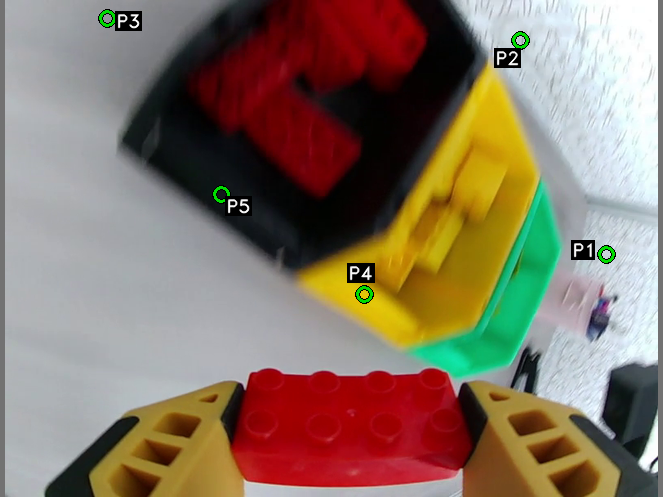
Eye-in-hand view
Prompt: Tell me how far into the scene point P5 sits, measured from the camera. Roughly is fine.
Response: 15 cm.

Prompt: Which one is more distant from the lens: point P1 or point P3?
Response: Point P1.

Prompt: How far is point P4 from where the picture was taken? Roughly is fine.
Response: 21 cm.

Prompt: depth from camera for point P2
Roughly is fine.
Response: 28 cm.

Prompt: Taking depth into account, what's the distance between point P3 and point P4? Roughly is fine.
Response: 23 cm.

